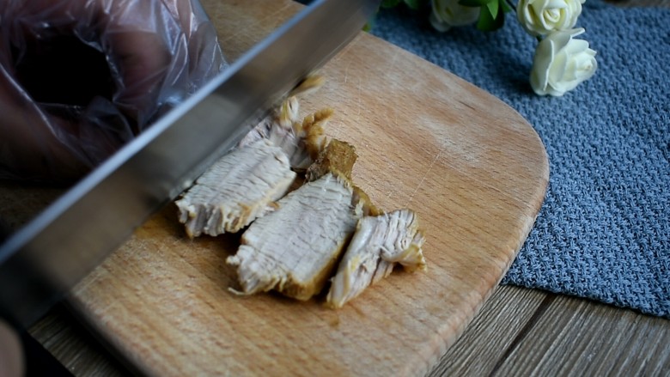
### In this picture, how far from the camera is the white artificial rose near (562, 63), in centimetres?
63.1

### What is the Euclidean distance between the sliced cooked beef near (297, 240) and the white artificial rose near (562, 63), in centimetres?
22.4

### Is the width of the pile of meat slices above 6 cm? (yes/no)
yes

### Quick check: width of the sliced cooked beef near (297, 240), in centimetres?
3.9

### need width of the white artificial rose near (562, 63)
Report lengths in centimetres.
4.2

